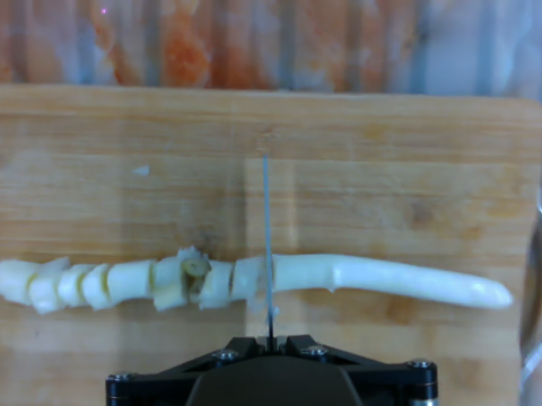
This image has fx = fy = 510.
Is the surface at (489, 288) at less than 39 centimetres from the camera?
yep
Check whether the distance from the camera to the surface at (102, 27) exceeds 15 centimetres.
yep
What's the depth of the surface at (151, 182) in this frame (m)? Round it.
0.30 metres
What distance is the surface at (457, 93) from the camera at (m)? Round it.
0.31 metres
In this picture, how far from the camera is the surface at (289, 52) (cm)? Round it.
31 centimetres
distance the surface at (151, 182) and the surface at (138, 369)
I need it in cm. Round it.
12 centimetres
